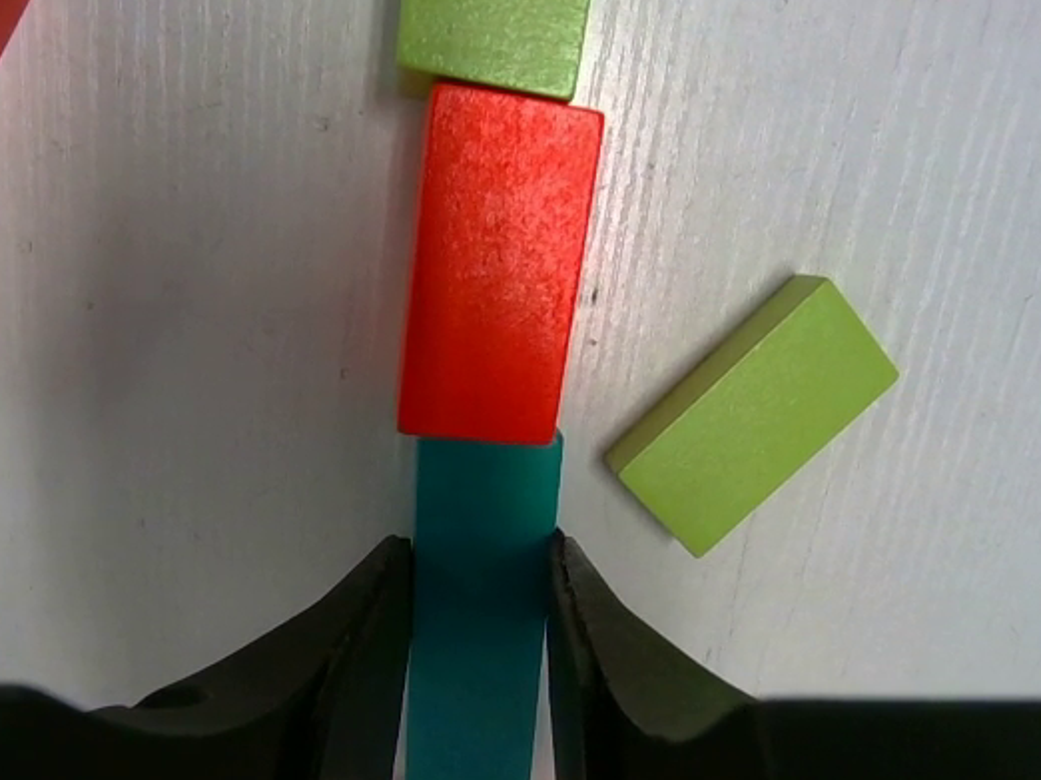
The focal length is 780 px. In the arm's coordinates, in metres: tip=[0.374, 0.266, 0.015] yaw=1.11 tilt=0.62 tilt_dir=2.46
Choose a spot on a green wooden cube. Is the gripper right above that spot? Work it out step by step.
Green wooden cube: pixel (495, 26)
Spot straight below the gripper: (480, 555)
Error right in the picture ~ 0.000 m
Error up in the picture ~ 0.085 m
Picture right, in the arm's axes = (cos(yaw), sin(yaw)) = (cos(1.11), sin(1.11)) = (0.445, 0.896)
Picture up, in the arm's axes = (-sin(yaw), cos(yaw)) = (-0.896, 0.445)
Move = error right * picture right + error up * picture up = 0.000 * (0.445, 0.896) + 0.085 * (-0.896, 0.445) = (-0.076, 0.038) m
Target = tip + move = (0.374, 0.266) + (-0.076, 0.038) = (0.298, 0.304) m
Distance to move = sqrt((-0.076)**2 + 0.038**2) = 0.085 m
Lined up (within 0.02 m)? 0.085 >= 0.02, so no
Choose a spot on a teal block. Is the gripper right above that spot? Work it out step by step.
Teal block: pixel (477, 639)
Spot straight below the gripper: (480, 555)
Error right in the picture ~ -0.001 m
Error up in the picture ~ -0.014 m
Picture right, in the arm's axes = (cos(yaw), sin(yaw)) = (cos(1.11), sin(1.11)) = (0.445, 0.896)
Picture up, in the arm's axes = (-sin(yaw), cos(yaw)) = (-0.896, 0.445)
Move = error right * picture right + error up * picture up = -0.001 * (0.445, 0.896) + (-0.014) * (-0.896, 0.445) = (0.012, -0.007) m
Target = tip + move = (0.374, 0.266) + (0.012, -0.007) = (0.386, 0.259) m
Distance to move = sqrt(0.012**2 + (-0.007)**2) = 0.014 m
Lined up (within 0.02 m)? 0.014 < 0.02, so yes
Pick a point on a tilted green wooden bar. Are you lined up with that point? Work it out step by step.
Tilted green wooden bar: pixel (752, 415)
Spot straight below the gripper: (480, 555)
Error right in the picture ~ 0.047 m
Error up in the picture ~ 0.028 m
Picture right, in the arm's axes = (cos(yaw), sin(yaw)) = (cos(1.11), sin(1.11)) = (0.445, 0.896)
Picture up, in the arm's axes = (-sin(yaw), cos(yaw)) = (-0.896, 0.445)
Move = error right * picture right + error up * picture up = 0.047 * (0.445, 0.896) + 0.028 * (-0.896, 0.445) = (-0.004, 0.055) m
Target = tip + move = (0.374, 0.266) + (-0.004, 0.055) = (0.370, 0.321) m
Distance to move = sqrt((-0.004)**2 + 0.055**2) = 0.055 m
Lined up (within 0.02 m)? 0.055 >= 0.02, so no
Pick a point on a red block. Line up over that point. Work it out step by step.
Red block: pixel (497, 258)
Spot straight below the gripper: (480, 555)
Error right in the picture ~ 0.001 m
Error up in the picture ~ 0.055 m
Picture right, in the arm's axes = (cos(yaw), sin(yaw)) = (cos(1.11), sin(1.11)) = (0.445, 0.896)
Picture up, in the arm's axes = (-sin(yaw), cos(yaw)) = (-0.896, 0.445)
Move = error right * picture right + error up * picture up = 0.001 * (0.445, 0.896) + 0.055 * (-0.896, 0.445) = (-0.049, 0.025) m
Target = tip + move = (0.374, 0.266) + (-0.049, 0.025) = (0.325, 0.291) m
Distance to move = sqrt((-0.049)**2 + 0.025**2) = 0.055 m
Lined up already (within 0.02 m)? 0.055 >= 0.02, so no
